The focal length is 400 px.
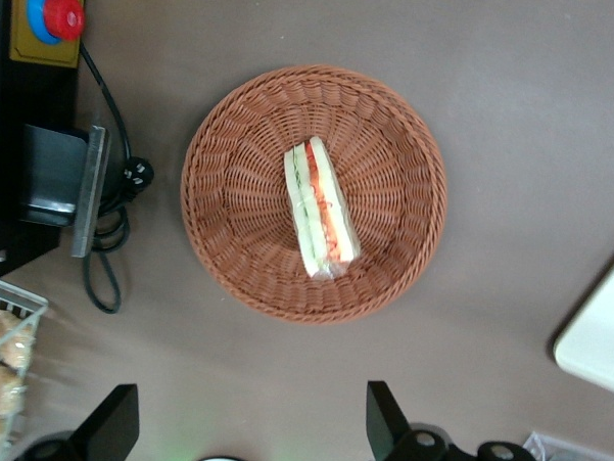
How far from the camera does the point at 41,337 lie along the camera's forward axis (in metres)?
0.583

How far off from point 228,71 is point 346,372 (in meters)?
0.428

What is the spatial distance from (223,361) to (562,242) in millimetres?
480

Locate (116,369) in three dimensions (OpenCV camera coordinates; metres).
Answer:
(-0.285, 0.209, 0.592)

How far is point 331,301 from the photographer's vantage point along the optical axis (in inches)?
19.23

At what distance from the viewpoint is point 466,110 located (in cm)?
44.4

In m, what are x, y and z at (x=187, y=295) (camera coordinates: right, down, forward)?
(-0.164, 0.090, 0.544)

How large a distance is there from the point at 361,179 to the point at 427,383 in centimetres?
31.9

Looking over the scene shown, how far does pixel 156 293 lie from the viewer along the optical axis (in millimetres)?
546

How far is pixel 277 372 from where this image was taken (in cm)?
57.4

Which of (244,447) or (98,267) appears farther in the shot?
(244,447)

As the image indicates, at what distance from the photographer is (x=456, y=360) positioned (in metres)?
0.548

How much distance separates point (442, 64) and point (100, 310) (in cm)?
54.4

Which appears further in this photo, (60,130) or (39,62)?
(60,130)

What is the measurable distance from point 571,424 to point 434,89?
1.702 feet

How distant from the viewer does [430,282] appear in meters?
0.514

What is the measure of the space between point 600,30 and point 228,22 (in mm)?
392

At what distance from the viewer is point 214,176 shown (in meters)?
0.462

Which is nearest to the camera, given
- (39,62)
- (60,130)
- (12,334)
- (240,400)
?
(39,62)

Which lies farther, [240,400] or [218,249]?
[240,400]

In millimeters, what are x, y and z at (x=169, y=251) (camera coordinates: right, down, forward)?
(-183, 28, 525)

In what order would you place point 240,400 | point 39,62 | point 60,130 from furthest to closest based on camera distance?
1. point 240,400
2. point 60,130
3. point 39,62

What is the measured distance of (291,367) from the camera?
1.869ft
